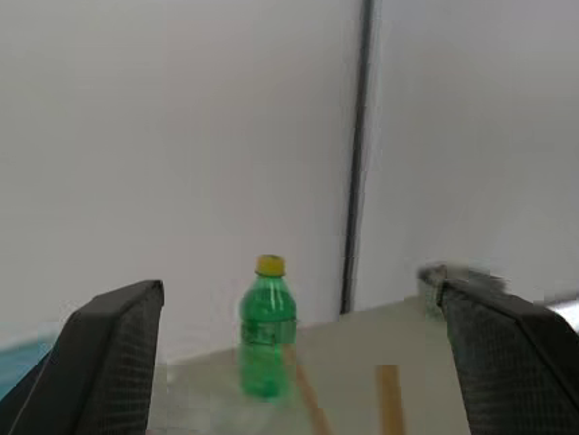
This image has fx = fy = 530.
- Who's farther from the camera here, point (x=154, y=299) or point (x=276, y=299)?
- point (x=276, y=299)
- please estimate depth for point (x=280, y=97)
A rough figure will do.
- approximately 88 centimeters
- From where this photo was taken, how far away is point (x=353, y=35)? A rough figure will do.
- approximately 92 centimeters
- Estimate how far from the lens point (x=206, y=427) is. A rough figure will do.
- approximately 48 centimeters
- Point (x=389, y=0) vs point (x=478, y=411): how much deeper into the scene is the first? A rough figure will do.
- approximately 83 centimeters
